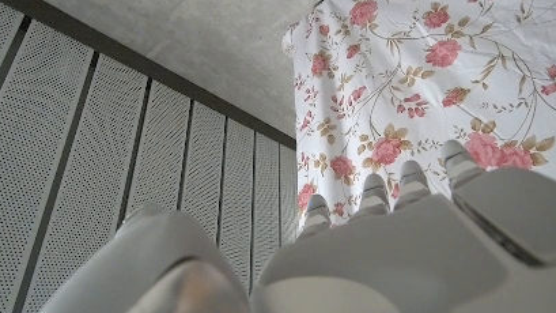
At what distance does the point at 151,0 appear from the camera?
109.5 cm

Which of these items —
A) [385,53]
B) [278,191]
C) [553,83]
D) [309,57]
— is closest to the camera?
[553,83]

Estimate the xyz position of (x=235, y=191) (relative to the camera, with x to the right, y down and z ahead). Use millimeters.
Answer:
(-191, 149, 1474)

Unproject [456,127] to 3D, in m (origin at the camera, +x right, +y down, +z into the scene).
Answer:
(0.310, -0.046, 0.491)

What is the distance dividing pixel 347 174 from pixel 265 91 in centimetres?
95.8

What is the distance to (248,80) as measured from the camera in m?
1.441

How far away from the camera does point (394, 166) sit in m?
0.535

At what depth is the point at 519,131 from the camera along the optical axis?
423 millimetres

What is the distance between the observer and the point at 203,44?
125.2 cm

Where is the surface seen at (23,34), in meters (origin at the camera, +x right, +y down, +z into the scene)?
(-0.825, -0.370, 1.077)

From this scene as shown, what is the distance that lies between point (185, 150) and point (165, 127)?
12.0cm

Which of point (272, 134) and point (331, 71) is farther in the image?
point (272, 134)

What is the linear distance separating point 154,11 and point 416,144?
40.71 inches

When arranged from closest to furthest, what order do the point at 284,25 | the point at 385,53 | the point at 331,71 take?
1. the point at 385,53
2. the point at 331,71
3. the point at 284,25

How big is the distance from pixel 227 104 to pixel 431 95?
46.92 inches

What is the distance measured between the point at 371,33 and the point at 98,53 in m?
1.040

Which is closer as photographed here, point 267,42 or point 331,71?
point 331,71

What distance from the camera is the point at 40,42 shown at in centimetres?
110.3

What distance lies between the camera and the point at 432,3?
2.017 ft

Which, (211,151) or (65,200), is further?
(211,151)

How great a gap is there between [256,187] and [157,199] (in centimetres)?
49.2

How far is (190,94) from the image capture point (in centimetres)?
144.9

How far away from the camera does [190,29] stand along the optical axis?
1195mm
